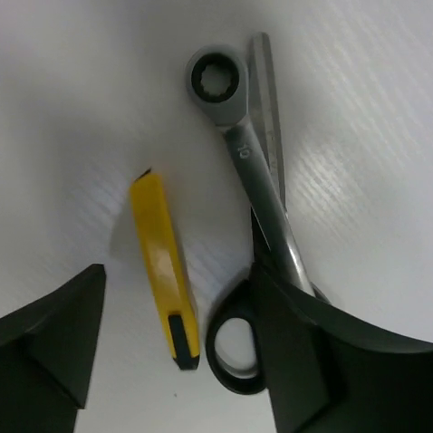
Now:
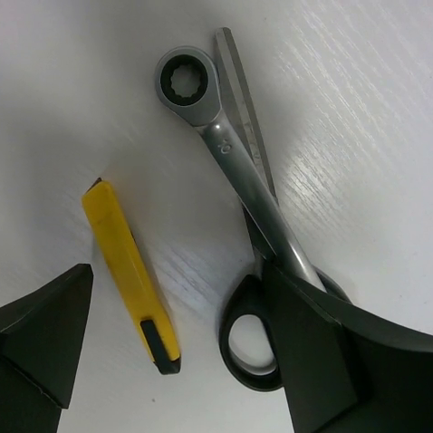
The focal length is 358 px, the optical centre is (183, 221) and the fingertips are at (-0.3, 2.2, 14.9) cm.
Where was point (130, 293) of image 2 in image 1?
[162, 286]
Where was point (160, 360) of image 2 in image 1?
[181, 357]
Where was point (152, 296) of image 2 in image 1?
[182, 292]
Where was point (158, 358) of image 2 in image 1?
[180, 354]
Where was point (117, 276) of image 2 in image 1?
[149, 270]
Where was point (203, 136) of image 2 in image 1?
[225, 137]
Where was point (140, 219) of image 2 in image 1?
[175, 212]
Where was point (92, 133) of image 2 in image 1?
[120, 128]
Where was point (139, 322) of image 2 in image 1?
[167, 317]
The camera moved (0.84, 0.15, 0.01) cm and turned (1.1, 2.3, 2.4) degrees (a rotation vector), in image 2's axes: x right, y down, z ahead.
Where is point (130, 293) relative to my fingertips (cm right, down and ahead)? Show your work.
In image 1: (162, 286)
Lens distortion: small
Corrected for the turn = (162, 286) rotated by (-1.1, -2.3, -2.4) degrees = (150, 294)
Shift in x = 150 - 130 = 20 px
Pixels from centre = 150 - 183 = -33 px
Depth = (focal length × move right - pixels from centre × move ahead) / shift = (358 × 0.84 - (-33) × 0.01) / 20 = (300.72 - (-0.33)) / 20 = 301.05 / 20 = 15.1 cm
Right of the camera = (x - centre x) × depth / focal length = (130 - 183) × 15.1 / 358 = -2.2 cm
Down from the camera = (y - centre y) × depth / focal length = (293 - 221) × 15.1 / 358 = 3.0 cm
From the fingertips = (right, down, depth) - fingertips = (-2.2, 3.0, 15.1) - (-0.3, 2.2, 14.9) = (-1.9, 0.8, 0.2) cm
Is that point where the fingertips would close? yes
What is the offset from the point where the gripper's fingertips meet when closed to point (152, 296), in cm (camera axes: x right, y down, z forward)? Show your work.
In image 1: (182, 292)
Lens distortion: small
Corrected for the turn = (182, 292) rotated by (-1.1, -2.3, -2.4) degrees = (171, 300)
Shift in x = 171 - 152 = 19 px
Pixels from centre = 171 - 183 = -12 px
Depth = (focal length × move right - pixels from centre × move ahead) / shift = (358 × 0.84 - (-12) × 0.01) / 19 = (300.72 - (-0.12)) / 19 = 300.84 / 19 = 15.8 cm
Right of the camera = (x - centre x) × depth / focal length = (152 - 183) × 15.8 / 358 = -1.4 cm
Down from the camera = (y - centre y) × depth / focal length = (296 - 221) × 15.8 / 358 = 3.3 cm
From the fingertips = (right, down, depth) - fingertips = (-1.4, 3.3, 15.8) - (-0.3, 2.2, 14.9) = (-1.1, 1.1, 0.9) cm
Is that point where the fingertips would close? maybe
